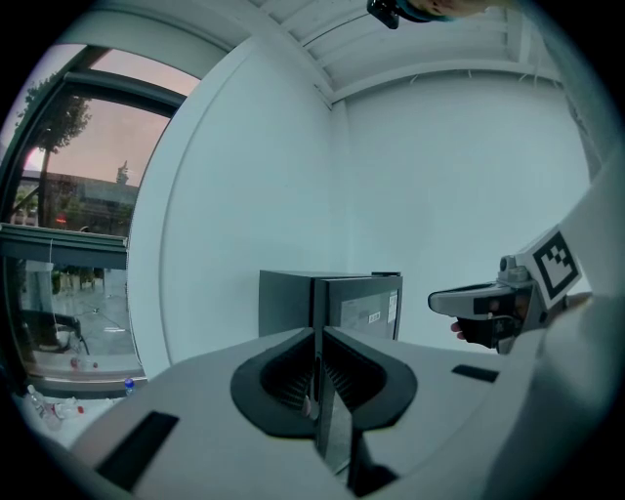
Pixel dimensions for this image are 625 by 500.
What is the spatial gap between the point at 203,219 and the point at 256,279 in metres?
0.304

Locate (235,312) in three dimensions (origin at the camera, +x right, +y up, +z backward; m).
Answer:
(-0.296, -0.232, -0.497)

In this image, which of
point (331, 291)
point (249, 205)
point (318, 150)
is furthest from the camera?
point (318, 150)

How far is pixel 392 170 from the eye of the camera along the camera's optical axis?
855 millimetres

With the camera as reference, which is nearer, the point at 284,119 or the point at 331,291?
the point at 331,291

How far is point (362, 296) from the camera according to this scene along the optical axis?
323 mm

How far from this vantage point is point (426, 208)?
72.9 centimetres

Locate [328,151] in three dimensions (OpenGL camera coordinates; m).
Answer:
(0.114, 0.796, -1.038)

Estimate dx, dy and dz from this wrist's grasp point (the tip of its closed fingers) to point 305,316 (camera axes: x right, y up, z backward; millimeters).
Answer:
(-27, -86, -189)

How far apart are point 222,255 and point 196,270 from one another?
10.1 centimetres

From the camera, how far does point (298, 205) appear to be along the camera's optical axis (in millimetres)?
776

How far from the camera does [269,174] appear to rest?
628 millimetres

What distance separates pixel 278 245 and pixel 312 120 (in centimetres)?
100.3

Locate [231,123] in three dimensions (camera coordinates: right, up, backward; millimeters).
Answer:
(-352, 551, -463)

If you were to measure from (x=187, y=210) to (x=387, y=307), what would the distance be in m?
0.699

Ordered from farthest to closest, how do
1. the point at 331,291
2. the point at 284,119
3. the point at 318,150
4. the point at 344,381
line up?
the point at 318,150
the point at 284,119
the point at 331,291
the point at 344,381

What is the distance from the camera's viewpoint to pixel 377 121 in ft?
3.018

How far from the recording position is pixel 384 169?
2.904 feet

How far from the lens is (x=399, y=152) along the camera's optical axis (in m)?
0.824

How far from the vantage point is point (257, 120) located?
0.555 meters

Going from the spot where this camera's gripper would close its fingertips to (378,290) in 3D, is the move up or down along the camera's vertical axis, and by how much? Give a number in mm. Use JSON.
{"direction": "down", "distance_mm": 51}

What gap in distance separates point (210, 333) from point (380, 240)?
97.4cm

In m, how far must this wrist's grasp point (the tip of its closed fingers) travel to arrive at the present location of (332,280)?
0.162

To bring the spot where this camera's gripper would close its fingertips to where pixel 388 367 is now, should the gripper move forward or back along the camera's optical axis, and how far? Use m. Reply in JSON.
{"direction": "back", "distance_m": 0.063}

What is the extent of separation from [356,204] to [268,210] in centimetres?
62.9

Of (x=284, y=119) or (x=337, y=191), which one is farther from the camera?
(x=337, y=191)
